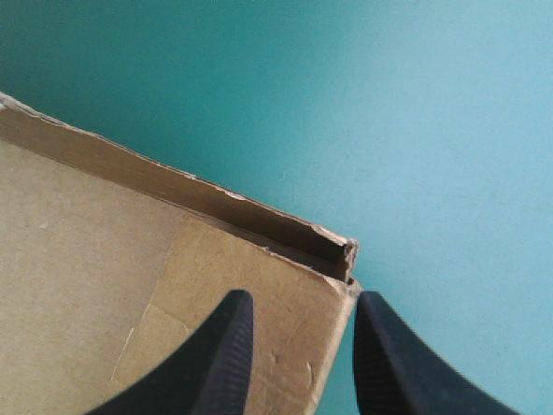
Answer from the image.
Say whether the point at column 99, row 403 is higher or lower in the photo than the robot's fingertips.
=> Lower.
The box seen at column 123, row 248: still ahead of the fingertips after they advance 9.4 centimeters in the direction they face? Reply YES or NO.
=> YES.
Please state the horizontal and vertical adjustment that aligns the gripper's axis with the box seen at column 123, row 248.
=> Left by 10.8 centimeters; down by 5.2 centimeters.
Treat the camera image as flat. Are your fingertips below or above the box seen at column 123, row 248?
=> Below.
